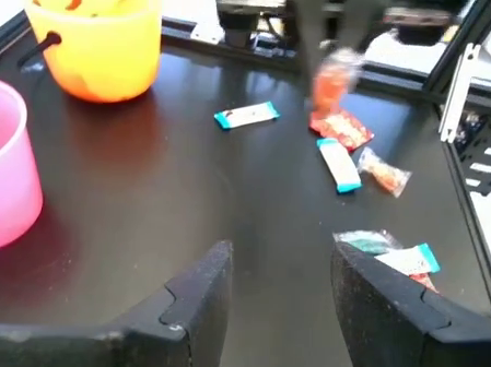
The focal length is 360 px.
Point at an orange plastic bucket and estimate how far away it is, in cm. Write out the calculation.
Pixel: (101, 57)
Edge pixels: (44, 50), (159, 50)
Span in pixels = 159 − 44 = 115 px
Physical span ≈ 14.1 cm
Depth = focal length × physical span ÷ span in pixels = 360 × 14.1 ÷ 115 = 44.1 cm
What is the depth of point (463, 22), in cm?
54.3
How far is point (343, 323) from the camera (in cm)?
9.2
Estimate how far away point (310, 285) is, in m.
0.37
